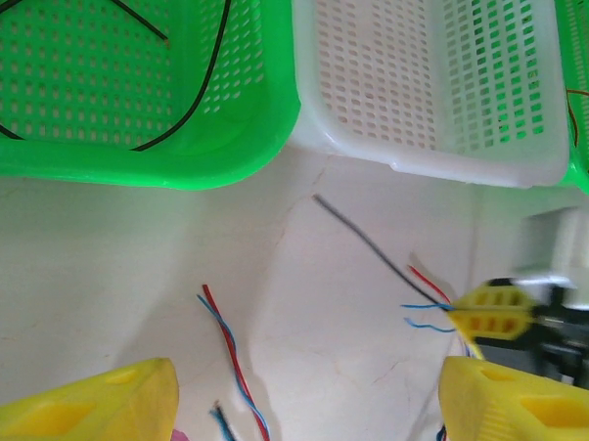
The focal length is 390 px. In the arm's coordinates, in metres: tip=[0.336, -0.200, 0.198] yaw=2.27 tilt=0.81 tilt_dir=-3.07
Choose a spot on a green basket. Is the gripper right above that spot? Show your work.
Green basket: pixel (87, 85)
Where the gripper would land: (161, 332)
Error right in the image ≈ -0.054 m
Error up in the image ≈ 0.151 m
Image right, in the arm's axes = (cos(yaw), sin(yaw)) = (cos(2.27), sin(2.27)) = (-0.644, 0.765)
Image up, in the arm's axes = (-sin(yaw), cos(yaw)) = (-0.765, -0.644)
Move = error right · image right + error up · image up = -0.054 · (-0.644, 0.765) + 0.151 · (-0.765, -0.644) = (-0.081, -0.139) m
Goal = tip + move = (0.336, -0.200) + (-0.081, -0.139) = (0.255, -0.339) m
Distance to move = √((-0.081)² + (-0.139)²) = 0.161 m
Lined up (within 0.02 m)? 0.161 ≥ 0.02, so no
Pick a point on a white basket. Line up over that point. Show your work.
White basket: pixel (439, 88)
Where the gripper would land: (161, 332)
Error right in the image ≈ 0.260 m
Error up in the image ≈ 0.235 m
Image right, in the arm's axes = (cos(yaw), sin(yaw)) = (cos(2.27), sin(2.27)) = (-0.644, 0.765)
Image up, in the arm's axes = (-sin(yaw), cos(yaw)) = (-0.765, -0.644)
Move = error right · image right + error up · image up = 0.260 · (-0.644, 0.765) + 0.235 · (-0.765, -0.644) = (-0.347, 0.048) m
Goal = tip + move = (0.336, -0.200) + (-0.347, 0.048) = (-0.011, -0.152) m
Distance to move = √((-0.347)² + 0.048²) = 0.350 m
Lined up before moving (within 0.02 m)? 0.350 ≥ 0.02, so no
